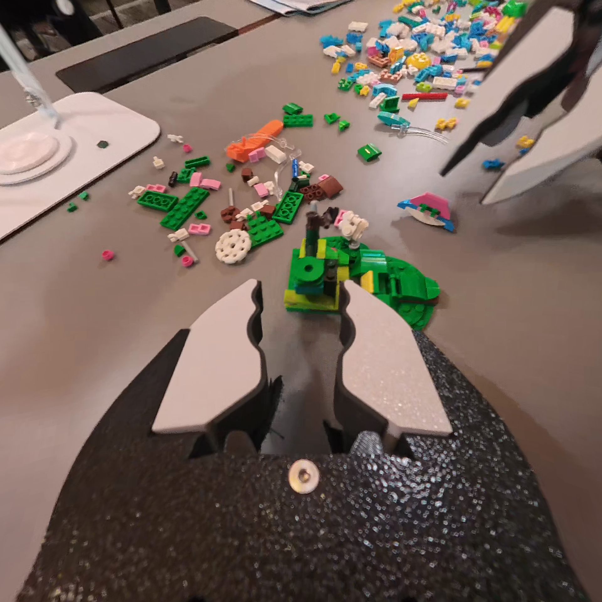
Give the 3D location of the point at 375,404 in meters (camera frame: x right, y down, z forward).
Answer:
(0.020, 0.028, 0.067)

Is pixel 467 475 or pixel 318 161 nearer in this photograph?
pixel 467 475

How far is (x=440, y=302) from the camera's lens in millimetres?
169

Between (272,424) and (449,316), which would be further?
(449,316)

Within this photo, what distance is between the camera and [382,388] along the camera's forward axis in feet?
0.23

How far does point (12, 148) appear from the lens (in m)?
0.25

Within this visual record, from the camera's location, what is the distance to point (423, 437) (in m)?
0.06

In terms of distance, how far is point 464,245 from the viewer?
0.19m

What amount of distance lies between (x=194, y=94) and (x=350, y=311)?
1.187 feet

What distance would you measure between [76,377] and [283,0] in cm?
60.5

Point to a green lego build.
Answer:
(345, 277)

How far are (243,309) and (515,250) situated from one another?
20.2 cm

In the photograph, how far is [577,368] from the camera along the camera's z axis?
0.15 meters

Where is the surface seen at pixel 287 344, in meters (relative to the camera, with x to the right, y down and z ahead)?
(-0.009, 0.028, 0.161)

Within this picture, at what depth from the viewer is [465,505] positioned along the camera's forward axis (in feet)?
0.15

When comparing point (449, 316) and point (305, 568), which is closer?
point (305, 568)

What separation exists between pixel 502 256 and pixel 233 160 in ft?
0.81

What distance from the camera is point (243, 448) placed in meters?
0.06
